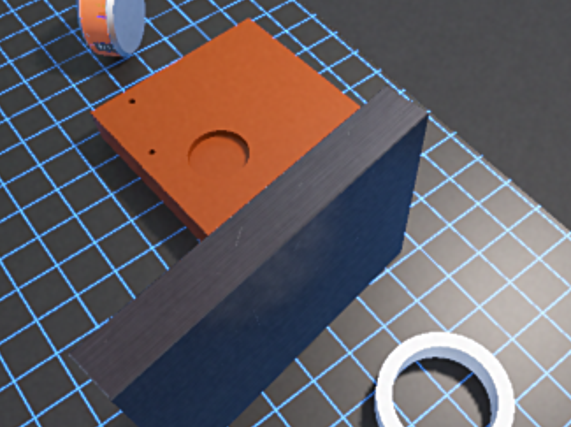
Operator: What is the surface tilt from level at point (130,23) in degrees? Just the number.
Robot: 90
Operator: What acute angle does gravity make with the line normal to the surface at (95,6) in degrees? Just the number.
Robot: 45
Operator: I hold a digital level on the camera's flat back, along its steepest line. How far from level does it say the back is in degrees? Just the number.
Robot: 33
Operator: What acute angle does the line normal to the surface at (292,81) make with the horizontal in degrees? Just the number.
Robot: 90
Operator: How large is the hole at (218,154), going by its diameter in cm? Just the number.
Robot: 5.3
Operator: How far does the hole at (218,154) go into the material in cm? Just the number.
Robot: 0.8
